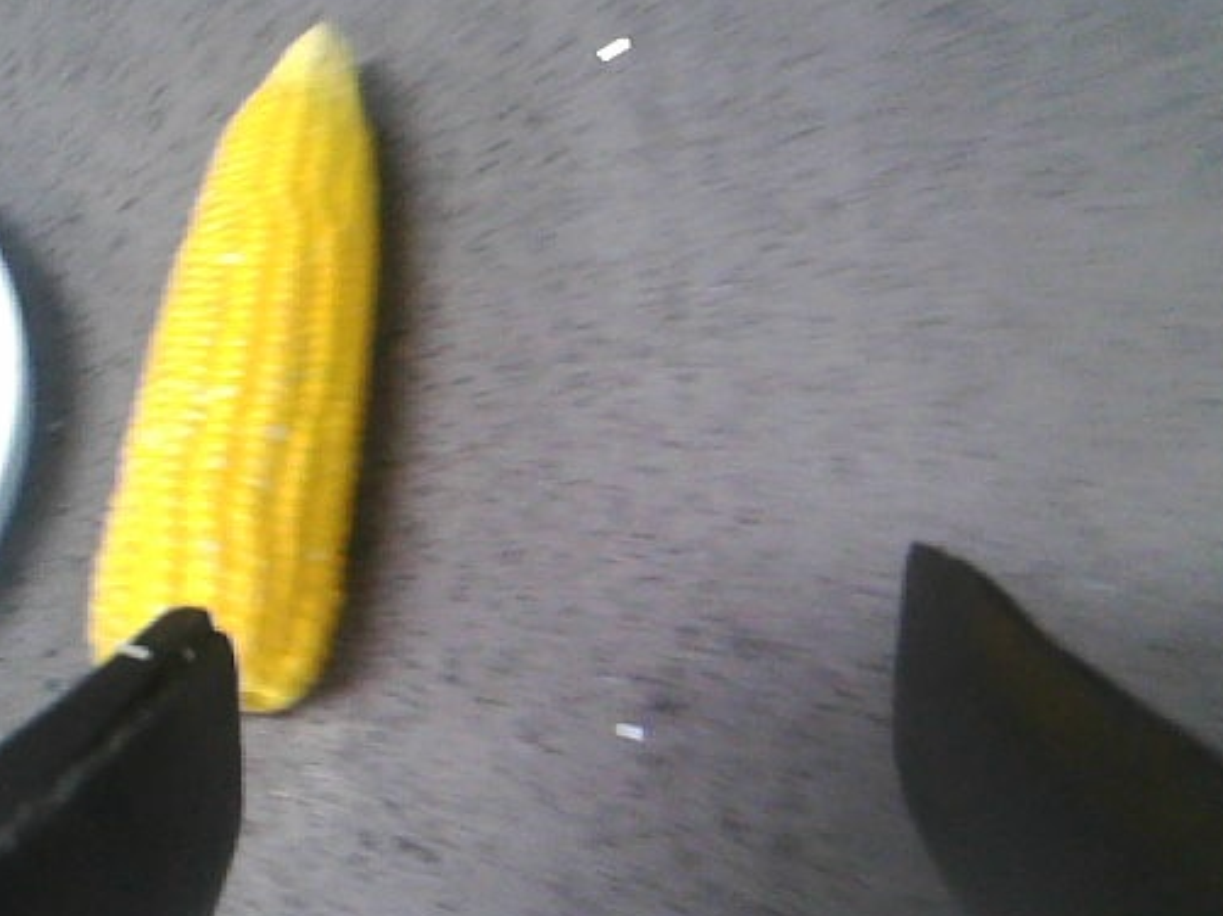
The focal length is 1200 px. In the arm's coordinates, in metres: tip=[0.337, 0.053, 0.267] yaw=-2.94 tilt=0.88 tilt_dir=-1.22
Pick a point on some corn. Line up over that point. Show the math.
Corn: pixel (257, 386)
Where the gripper would land: (712, 870)
Offset right in the picture ≈ -0.088 m
Offset up in the picture ≈ 0.095 m
Picture right, in the arm's axes = (cos(yaw), sin(yaw)) = (cos(-2.94), sin(-2.94)) = (-0.980, -0.200)
Picture up, in the arm's axes = (-sin(yaw), cos(yaw)) = (0.200, -0.980)
Move = offset right · picture right + offset up · picture up = -0.088 · (-0.980, -0.200) + 0.095 · (0.200, -0.980) = (0.105, -0.075) m
Goal = tip + move = (0.337, 0.053) + (0.105, -0.075) = (0.442, -0.022) m
Distance to move = √(0.105² + (-0.075)²) = 0.129 m
Lined up to begin with (within 0.02 m)? 0.129 ≥ 0.02, so no
